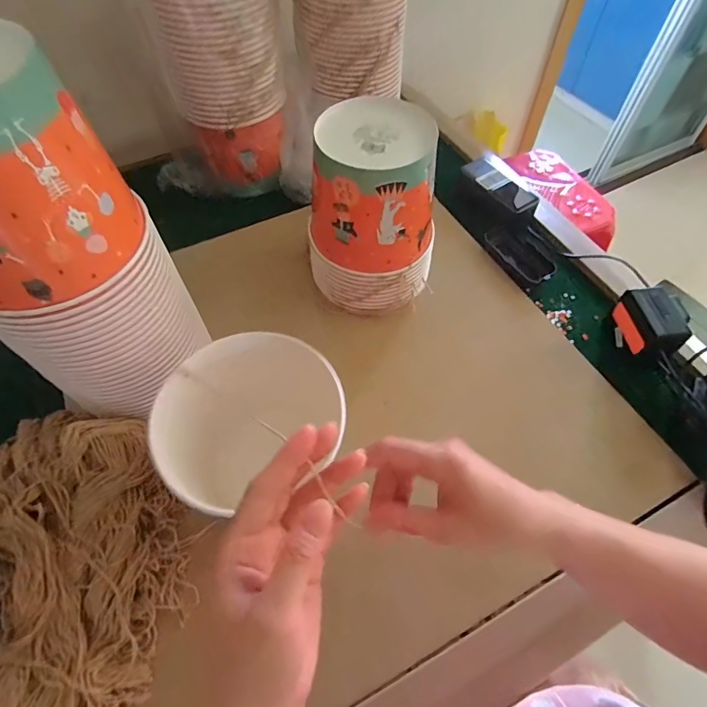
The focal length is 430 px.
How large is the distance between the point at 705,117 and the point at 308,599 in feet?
9.115

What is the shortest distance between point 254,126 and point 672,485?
0.699m

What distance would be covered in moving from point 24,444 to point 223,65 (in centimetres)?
49.2

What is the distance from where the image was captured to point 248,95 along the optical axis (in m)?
0.584

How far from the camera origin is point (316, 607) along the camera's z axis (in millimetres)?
250

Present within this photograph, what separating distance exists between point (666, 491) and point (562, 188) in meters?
0.737

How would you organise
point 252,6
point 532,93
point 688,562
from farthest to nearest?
1. point 532,93
2. point 252,6
3. point 688,562

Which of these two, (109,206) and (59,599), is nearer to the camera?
(109,206)

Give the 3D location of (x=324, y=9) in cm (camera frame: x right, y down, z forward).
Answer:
(-4.0, -46.3, 58.4)

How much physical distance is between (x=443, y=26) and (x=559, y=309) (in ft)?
3.628

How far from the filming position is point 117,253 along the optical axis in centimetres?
33.7

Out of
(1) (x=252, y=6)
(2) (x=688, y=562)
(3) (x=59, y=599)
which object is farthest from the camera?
(1) (x=252, y=6)

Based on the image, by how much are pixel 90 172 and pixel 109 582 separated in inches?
13.40

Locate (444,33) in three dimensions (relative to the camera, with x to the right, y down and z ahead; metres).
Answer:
(0.266, -0.936, 1.271)

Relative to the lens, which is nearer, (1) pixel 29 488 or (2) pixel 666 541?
(2) pixel 666 541

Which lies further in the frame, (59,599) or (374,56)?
(374,56)

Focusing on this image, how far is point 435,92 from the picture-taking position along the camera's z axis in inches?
54.75

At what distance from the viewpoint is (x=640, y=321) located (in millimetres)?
517

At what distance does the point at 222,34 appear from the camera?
51.5 centimetres

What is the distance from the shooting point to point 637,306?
0.521 metres

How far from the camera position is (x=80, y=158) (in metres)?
0.293

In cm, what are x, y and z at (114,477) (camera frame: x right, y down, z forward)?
(-23.0, 12.0, 41.9)

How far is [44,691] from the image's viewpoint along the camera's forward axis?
34.7 cm
